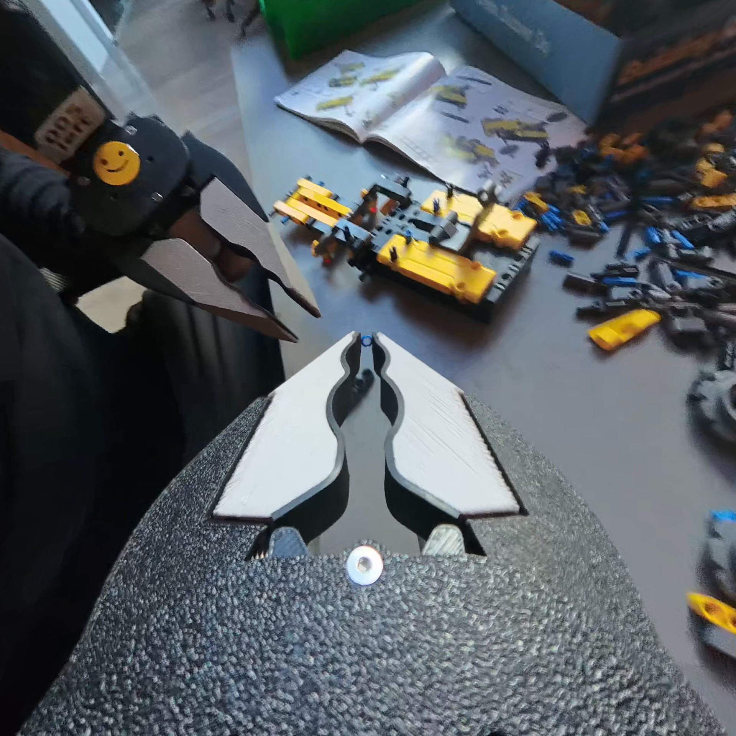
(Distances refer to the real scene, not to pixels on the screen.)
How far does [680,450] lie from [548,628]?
0.163 meters

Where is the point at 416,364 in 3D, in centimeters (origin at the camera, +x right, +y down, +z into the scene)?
(1.8, -0.1, 11.2)

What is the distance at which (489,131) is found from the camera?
0.918 ft

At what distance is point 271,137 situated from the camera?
0.374m

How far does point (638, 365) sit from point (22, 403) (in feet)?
1.210

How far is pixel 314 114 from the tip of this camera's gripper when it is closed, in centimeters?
34.9

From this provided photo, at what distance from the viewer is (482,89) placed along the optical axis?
0.977 feet

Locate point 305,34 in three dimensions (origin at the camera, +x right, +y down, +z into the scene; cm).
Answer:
(-8.8, -46.7, 43.3)

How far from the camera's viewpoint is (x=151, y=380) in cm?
28.7

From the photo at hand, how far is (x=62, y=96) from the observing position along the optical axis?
145mm

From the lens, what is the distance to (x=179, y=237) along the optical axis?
20.3 centimetres

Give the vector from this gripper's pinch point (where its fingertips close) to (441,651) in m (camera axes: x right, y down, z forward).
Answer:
(0.011, 0.053, -0.110)

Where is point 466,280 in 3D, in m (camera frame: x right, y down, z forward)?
(0.058, -0.051, 0.181)

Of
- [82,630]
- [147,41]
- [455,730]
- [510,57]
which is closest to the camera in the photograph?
[455,730]

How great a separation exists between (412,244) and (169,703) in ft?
0.695

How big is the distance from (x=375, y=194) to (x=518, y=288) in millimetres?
133

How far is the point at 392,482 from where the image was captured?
73 millimetres

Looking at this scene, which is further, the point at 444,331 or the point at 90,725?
the point at 444,331

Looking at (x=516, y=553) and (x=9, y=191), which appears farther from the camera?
(x=9, y=191)

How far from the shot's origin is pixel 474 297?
0.583 feet

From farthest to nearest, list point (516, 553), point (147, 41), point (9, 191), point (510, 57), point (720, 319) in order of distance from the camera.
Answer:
point (147, 41)
point (510, 57)
point (9, 191)
point (720, 319)
point (516, 553)

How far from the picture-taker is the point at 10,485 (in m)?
0.176

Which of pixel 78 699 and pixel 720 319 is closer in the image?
pixel 78 699

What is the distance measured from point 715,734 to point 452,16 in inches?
24.21

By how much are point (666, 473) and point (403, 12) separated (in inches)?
24.77

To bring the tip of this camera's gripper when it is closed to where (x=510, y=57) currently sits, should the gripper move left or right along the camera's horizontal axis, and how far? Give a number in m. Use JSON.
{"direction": "right", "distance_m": 0.148}

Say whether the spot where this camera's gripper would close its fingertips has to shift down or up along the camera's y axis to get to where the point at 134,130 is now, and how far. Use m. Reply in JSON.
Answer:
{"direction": "up", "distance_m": 0.125}
